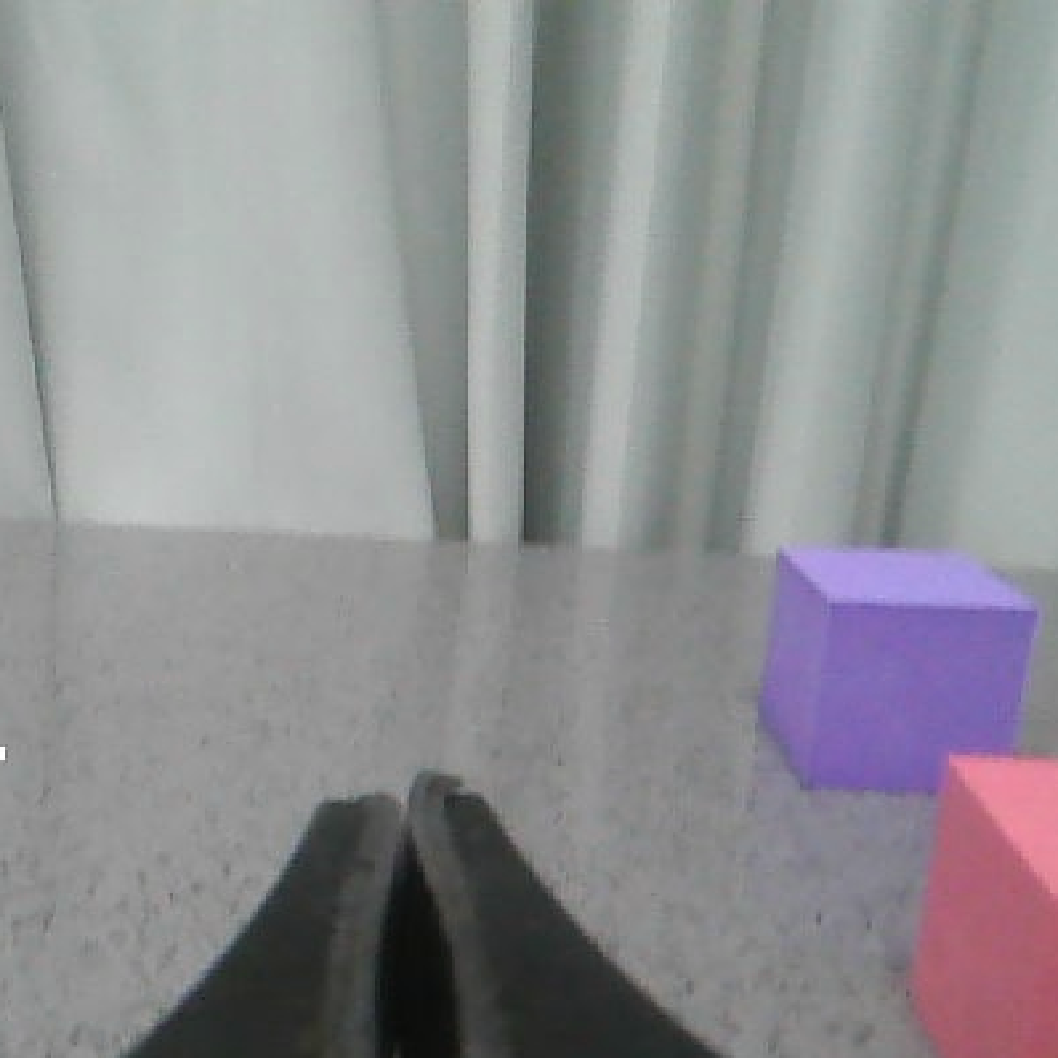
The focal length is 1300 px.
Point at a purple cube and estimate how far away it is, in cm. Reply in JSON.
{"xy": [894, 671], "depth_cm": 39.0}
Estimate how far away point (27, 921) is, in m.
0.314
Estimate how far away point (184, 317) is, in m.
0.646
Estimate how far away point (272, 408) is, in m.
0.655
